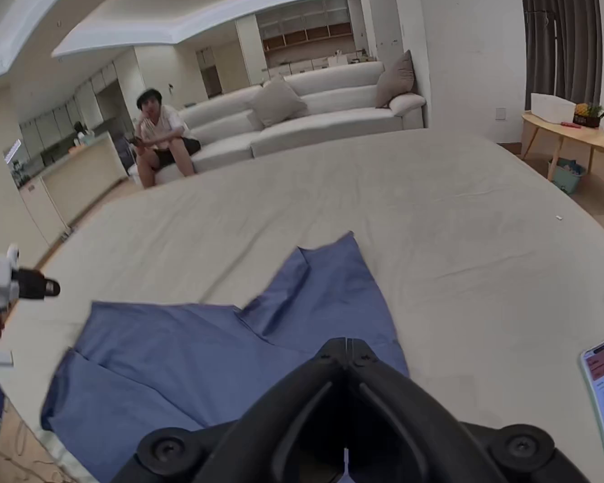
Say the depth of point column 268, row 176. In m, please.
Somewhere near 0.831 meters.
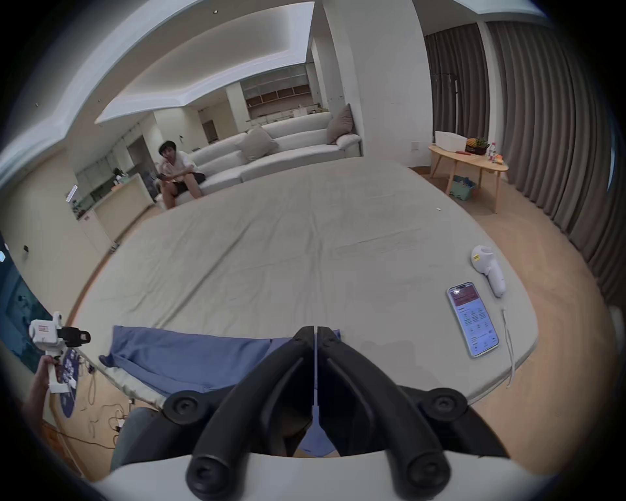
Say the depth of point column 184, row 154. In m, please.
Somewhere near 1.751 meters.
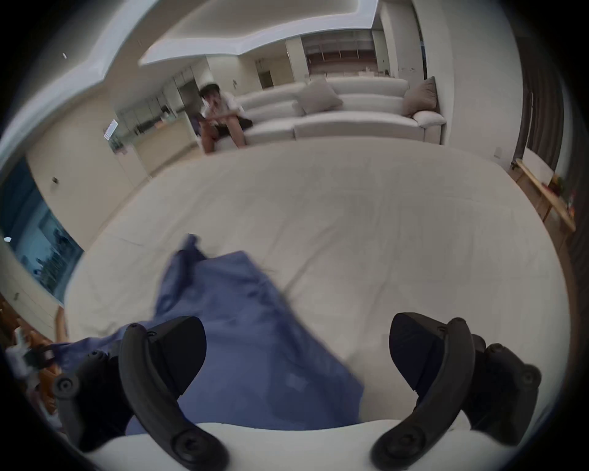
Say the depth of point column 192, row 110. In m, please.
Somewhere near 3.895 meters.
